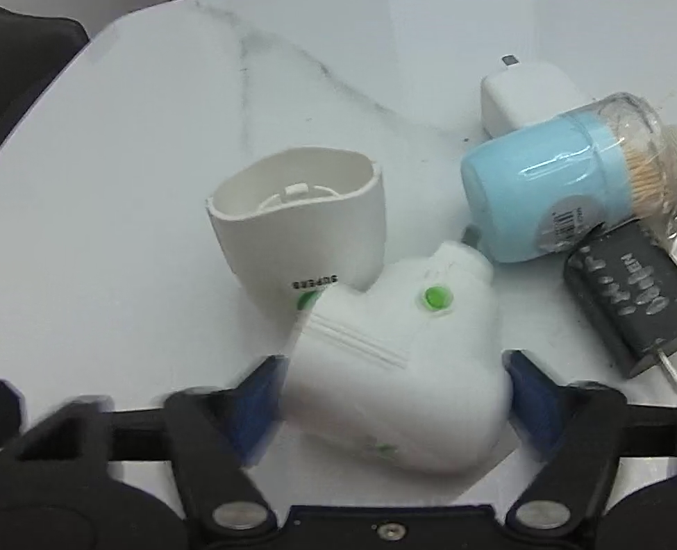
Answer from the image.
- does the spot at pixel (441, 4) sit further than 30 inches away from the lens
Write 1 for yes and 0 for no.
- 0
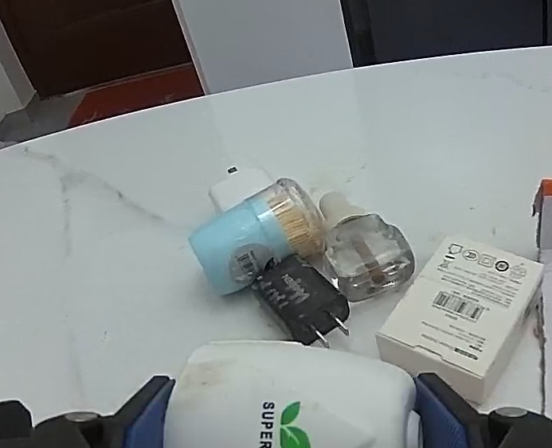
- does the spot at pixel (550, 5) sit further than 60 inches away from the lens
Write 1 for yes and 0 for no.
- 0
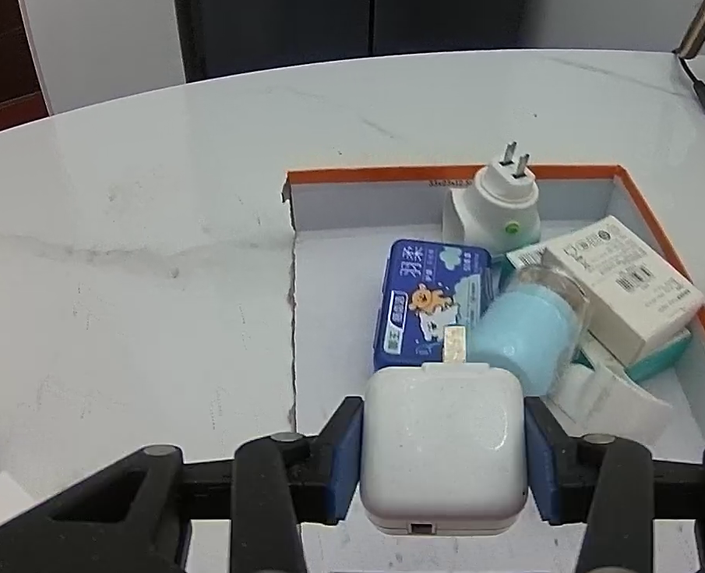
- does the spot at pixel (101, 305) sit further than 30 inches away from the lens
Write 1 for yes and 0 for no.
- 0
